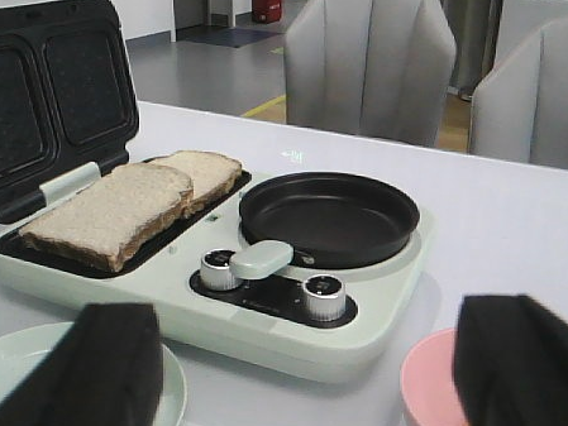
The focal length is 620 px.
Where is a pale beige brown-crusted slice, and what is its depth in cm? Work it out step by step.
Location: (99, 229)
Edges: (61, 254), (187, 175)
Span in pixels = √((187 − 61)² + (254 − 175)²) = 149 px
Actual span ≈ 13.2 cm
Depth = focal length × actual span / span in pixels = 620 × 13.2 / 149 = 54.9 cm
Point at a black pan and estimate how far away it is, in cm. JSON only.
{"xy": [343, 220], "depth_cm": 59.0}
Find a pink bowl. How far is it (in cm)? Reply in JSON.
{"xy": [442, 408], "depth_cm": 41.7}
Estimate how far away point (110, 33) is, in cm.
69.4
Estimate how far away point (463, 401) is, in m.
0.10
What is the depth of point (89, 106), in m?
0.67
